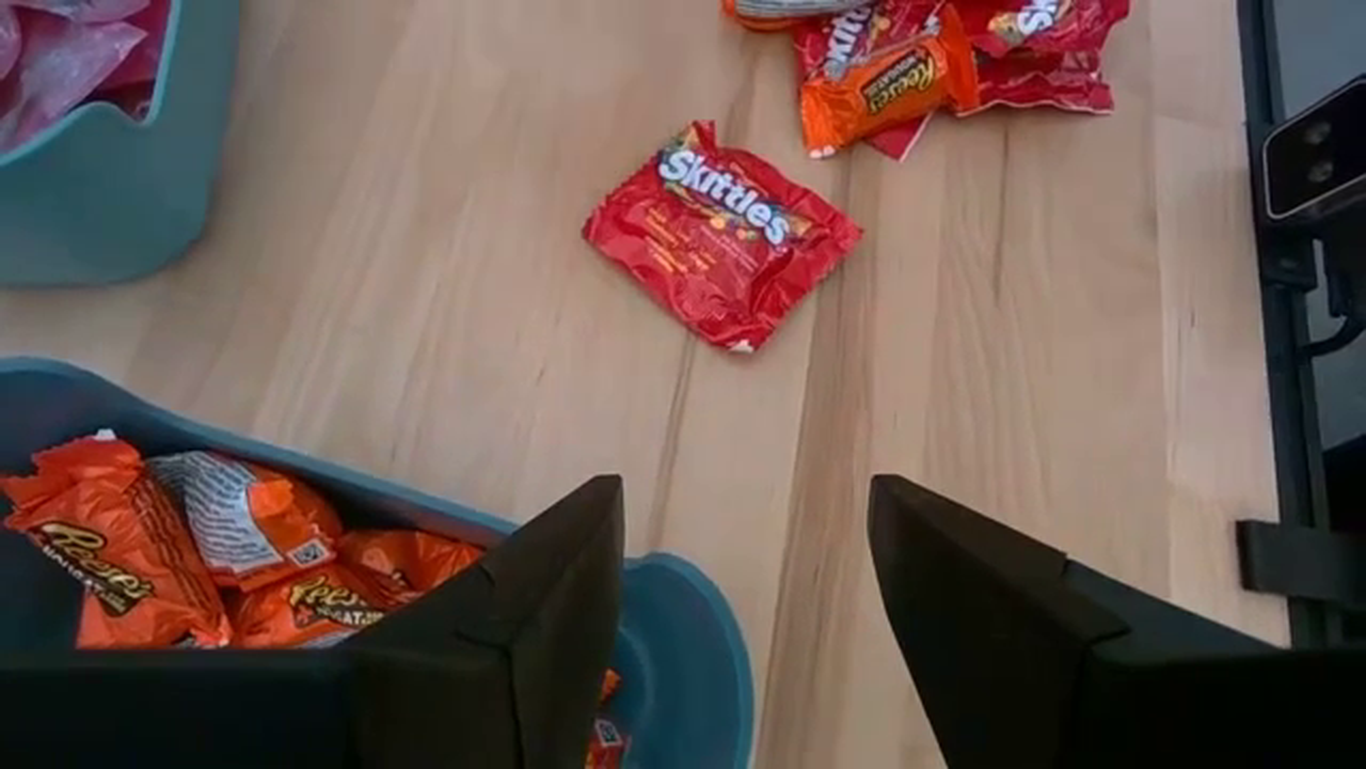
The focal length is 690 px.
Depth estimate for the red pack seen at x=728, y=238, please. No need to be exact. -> It's roughly 10 in from the lens.
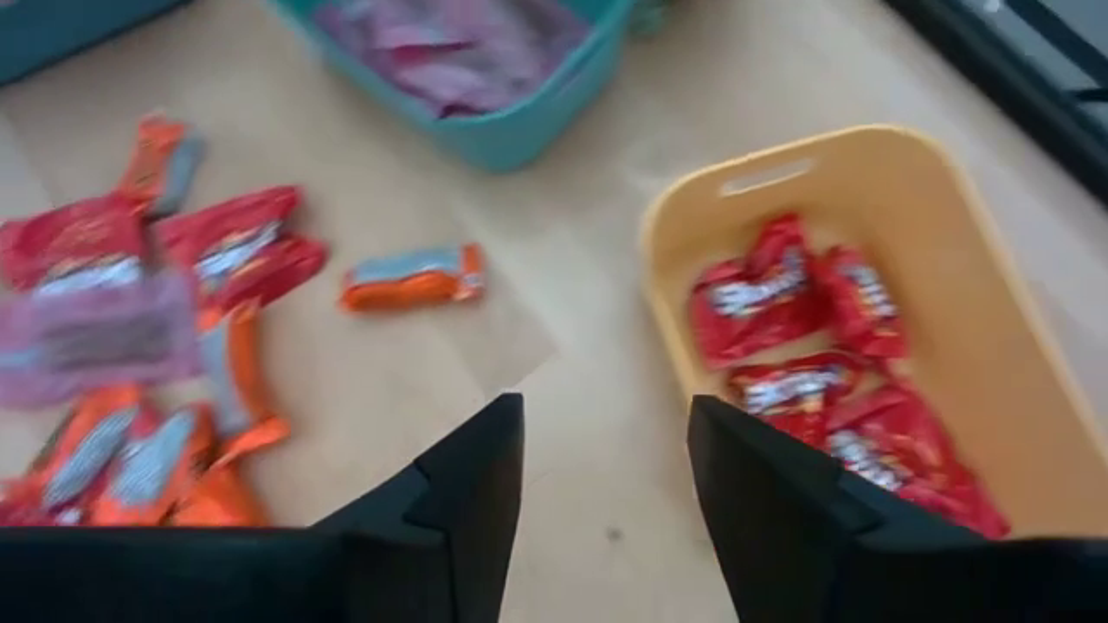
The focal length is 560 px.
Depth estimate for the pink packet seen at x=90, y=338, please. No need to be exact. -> It's roughly 12 in from the lens.
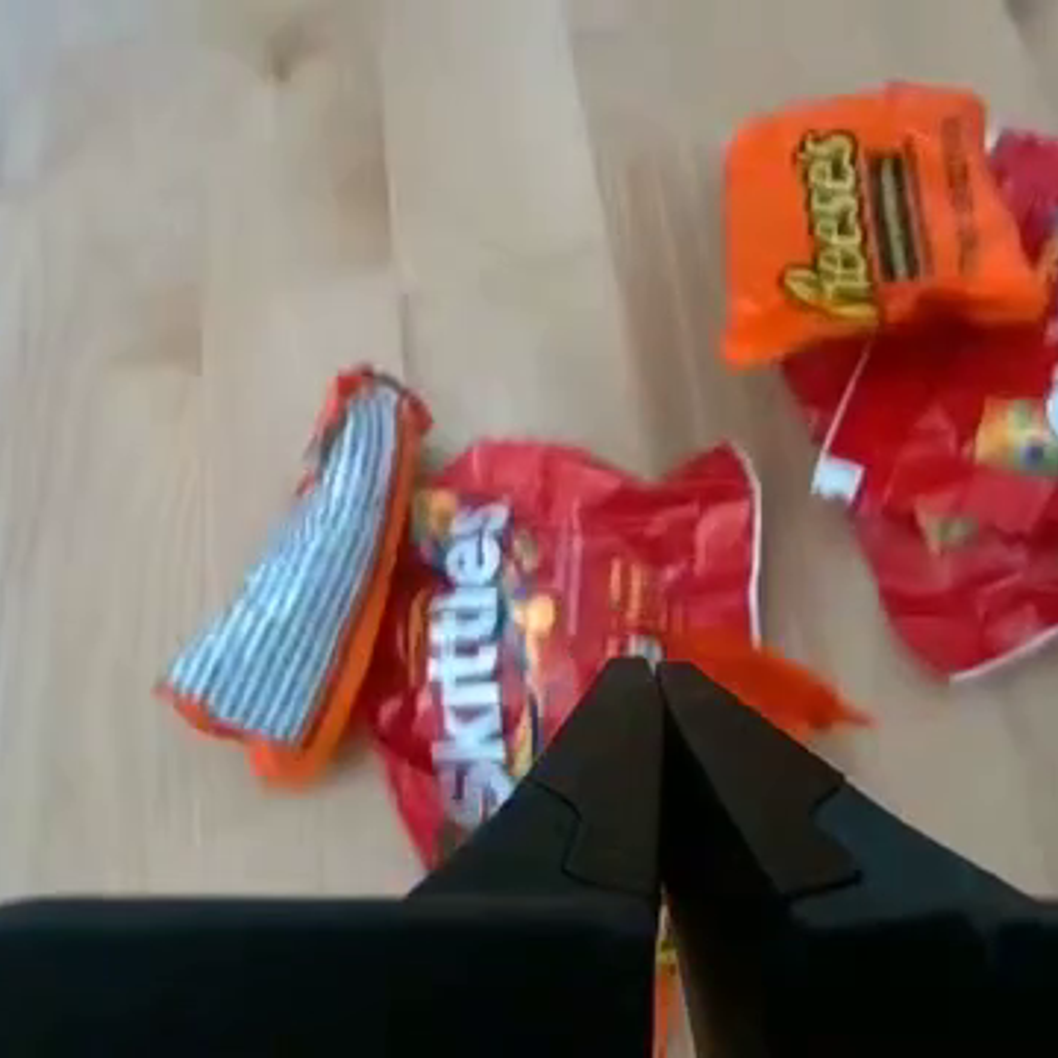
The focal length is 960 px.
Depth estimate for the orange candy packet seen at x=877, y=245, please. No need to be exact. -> It's roughly 7 in from the lens.
